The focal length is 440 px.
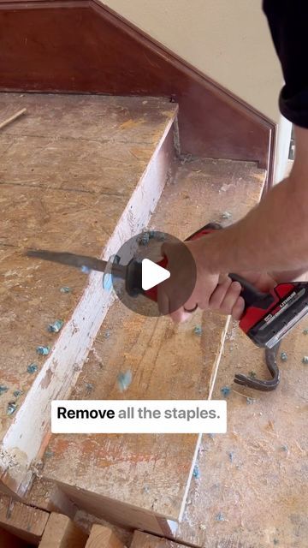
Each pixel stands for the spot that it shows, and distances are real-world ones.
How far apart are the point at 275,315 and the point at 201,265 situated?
0.26 m

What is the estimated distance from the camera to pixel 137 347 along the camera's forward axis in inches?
44.2

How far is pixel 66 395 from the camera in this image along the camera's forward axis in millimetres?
1029

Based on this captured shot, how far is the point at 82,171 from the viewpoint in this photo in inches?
50.6

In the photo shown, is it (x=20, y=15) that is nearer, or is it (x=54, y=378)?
(x=54, y=378)

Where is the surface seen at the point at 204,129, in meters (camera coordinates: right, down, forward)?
(0.17, -0.48, 1.47)

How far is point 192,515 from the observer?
3.22 feet

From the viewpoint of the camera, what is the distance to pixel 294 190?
1.99 feet

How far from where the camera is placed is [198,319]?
3.86 feet

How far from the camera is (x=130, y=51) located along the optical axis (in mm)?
1380

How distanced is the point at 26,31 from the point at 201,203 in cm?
81

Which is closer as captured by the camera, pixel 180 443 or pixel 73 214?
pixel 180 443

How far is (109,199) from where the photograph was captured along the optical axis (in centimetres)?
120

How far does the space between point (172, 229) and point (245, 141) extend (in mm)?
396

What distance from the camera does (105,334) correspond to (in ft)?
3.79

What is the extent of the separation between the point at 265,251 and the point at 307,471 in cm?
61

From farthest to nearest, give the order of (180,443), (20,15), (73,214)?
(20,15), (73,214), (180,443)

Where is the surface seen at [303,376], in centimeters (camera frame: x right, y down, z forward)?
(40, 27, 118)

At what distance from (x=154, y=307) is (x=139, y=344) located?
0.11 metres

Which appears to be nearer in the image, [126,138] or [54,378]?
[54,378]

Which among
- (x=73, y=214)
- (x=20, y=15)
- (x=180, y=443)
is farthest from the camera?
(x=20, y=15)

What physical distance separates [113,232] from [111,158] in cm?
31

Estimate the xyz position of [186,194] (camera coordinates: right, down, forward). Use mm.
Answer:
(109, -261, 1460)
